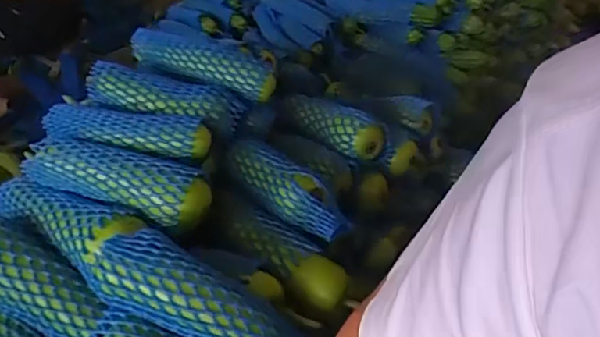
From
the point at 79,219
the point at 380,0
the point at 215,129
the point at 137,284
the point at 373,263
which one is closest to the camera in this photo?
the point at 137,284

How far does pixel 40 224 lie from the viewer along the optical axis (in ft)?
1.997

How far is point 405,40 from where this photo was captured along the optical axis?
4.077ft

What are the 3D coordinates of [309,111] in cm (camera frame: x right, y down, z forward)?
(1.5, -9.0, 80.2)

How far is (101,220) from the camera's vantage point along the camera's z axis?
1.848ft

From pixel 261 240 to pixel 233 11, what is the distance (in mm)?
906

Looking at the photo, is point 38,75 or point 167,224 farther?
point 38,75

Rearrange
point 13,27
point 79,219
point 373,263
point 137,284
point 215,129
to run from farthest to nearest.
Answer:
point 13,27 → point 373,263 → point 215,129 → point 79,219 → point 137,284

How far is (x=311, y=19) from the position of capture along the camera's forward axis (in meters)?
1.252

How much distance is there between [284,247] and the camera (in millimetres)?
592

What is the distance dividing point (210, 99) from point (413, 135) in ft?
1.086

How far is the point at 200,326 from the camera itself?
0.488 meters

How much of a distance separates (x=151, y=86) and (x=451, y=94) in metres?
0.789

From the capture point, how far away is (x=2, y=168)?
1.218 metres

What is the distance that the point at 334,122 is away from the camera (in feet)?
2.471

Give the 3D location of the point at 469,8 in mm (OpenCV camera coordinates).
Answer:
(399, -375, 1208)

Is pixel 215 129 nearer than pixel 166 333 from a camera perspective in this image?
No

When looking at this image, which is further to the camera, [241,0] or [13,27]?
[13,27]

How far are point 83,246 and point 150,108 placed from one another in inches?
8.71

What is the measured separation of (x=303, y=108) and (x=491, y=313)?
63.2 cm

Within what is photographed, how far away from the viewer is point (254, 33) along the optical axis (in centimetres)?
134.2

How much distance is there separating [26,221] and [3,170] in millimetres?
713

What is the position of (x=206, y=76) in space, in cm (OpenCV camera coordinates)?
(-13.4, -13.2, 73.8)
